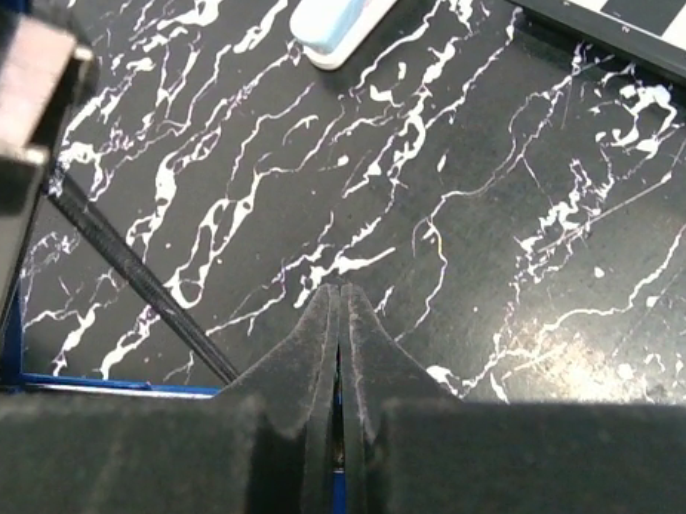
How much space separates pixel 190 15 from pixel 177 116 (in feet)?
0.278

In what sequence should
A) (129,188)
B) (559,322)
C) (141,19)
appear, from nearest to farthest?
(559,322) < (129,188) < (141,19)

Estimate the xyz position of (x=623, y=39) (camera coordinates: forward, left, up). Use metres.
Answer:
(0.298, -0.148, 0.115)

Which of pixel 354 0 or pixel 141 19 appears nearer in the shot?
pixel 354 0

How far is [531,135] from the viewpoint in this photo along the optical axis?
0.319 m

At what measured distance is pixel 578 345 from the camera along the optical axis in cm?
28.4

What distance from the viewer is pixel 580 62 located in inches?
12.70

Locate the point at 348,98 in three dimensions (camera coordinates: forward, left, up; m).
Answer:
(0.360, -0.004, 0.100)

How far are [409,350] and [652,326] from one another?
0.386 feet

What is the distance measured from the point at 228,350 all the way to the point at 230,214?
8.4 centimetres

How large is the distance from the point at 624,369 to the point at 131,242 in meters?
0.296

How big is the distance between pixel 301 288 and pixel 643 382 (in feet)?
0.590

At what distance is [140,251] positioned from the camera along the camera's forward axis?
373 millimetres

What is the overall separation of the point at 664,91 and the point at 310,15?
0.203m

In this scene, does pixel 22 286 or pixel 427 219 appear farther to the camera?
pixel 22 286

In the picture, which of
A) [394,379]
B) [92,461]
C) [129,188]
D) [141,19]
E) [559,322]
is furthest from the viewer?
[141,19]

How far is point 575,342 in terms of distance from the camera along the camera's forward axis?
285 mm

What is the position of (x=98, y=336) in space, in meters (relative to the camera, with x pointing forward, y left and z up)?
(0.364, 0.152, -0.049)

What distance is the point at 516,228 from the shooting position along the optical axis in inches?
12.11

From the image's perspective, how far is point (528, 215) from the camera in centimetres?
30.8

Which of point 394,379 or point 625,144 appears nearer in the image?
point 394,379

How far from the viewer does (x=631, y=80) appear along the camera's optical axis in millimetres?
311

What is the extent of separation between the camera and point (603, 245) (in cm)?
29.3
